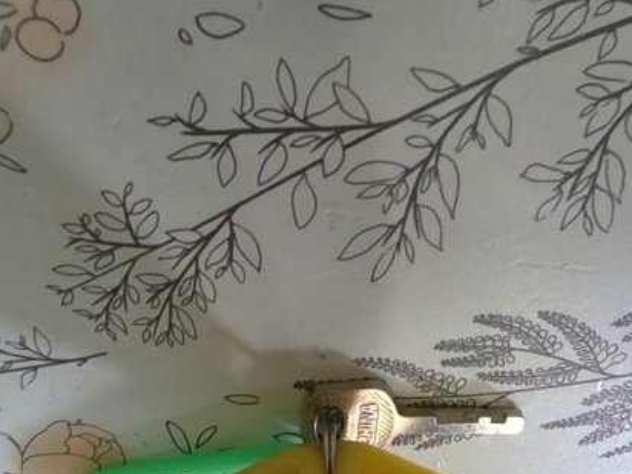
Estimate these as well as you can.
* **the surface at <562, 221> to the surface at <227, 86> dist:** 47 mm
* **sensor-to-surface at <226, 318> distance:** 86 mm
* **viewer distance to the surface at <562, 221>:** 80 mm
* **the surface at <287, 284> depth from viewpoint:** 84 mm
